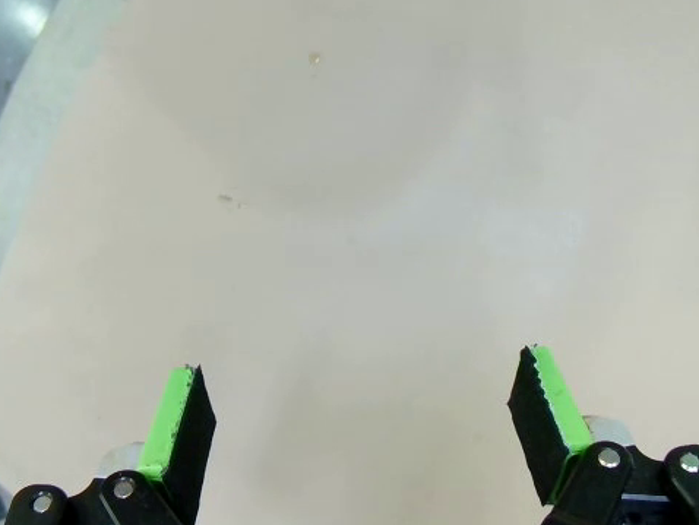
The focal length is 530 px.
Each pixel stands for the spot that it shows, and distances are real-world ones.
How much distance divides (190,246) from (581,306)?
0.265 m

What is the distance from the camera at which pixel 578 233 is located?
0.320m

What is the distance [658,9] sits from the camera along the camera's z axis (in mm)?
317

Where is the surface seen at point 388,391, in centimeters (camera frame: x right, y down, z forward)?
(2.5, 8.2, 33.3)

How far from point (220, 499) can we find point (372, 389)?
0.451 ft

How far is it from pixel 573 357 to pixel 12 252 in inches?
17.26

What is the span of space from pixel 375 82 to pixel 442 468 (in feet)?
0.854

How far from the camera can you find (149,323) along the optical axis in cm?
36.1

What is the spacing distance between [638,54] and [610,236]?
0.134 meters

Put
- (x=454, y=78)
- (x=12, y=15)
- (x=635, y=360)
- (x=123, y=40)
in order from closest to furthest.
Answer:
(x=635, y=360) → (x=454, y=78) → (x=123, y=40) → (x=12, y=15)

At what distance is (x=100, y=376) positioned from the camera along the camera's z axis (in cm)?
36.5

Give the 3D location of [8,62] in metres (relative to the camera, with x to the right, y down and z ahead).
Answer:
(-1.115, -0.647, 1.398)

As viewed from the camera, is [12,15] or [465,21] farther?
[12,15]

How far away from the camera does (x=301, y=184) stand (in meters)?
0.350

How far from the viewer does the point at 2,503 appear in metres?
1.348

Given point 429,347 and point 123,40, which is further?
point 123,40

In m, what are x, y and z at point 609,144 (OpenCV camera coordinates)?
(0.174, -0.077, 0.320)

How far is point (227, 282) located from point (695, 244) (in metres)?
0.321

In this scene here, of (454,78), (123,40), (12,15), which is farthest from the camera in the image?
(12,15)

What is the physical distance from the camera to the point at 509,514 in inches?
12.41

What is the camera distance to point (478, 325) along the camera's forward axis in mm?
327

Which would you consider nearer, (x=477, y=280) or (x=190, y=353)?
(x=477, y=280)

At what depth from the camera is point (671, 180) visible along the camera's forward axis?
31.2 cm
